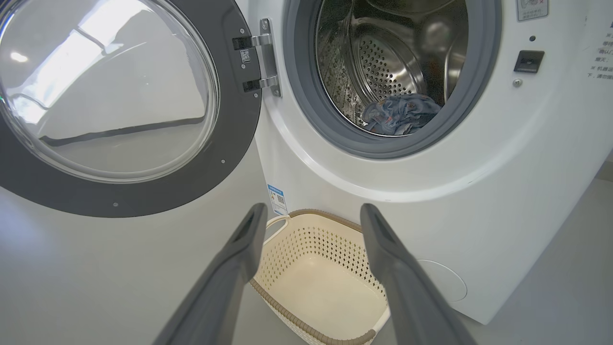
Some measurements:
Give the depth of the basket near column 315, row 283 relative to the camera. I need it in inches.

20.6 inches.

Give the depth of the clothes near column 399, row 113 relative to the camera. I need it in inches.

18.7 inches.

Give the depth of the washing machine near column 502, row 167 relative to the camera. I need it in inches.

10.5 inches.

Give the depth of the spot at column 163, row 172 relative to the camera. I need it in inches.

13.9 inches.

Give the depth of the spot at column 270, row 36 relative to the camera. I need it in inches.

16.1 inches.

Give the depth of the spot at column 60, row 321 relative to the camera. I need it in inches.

18.5 inches.

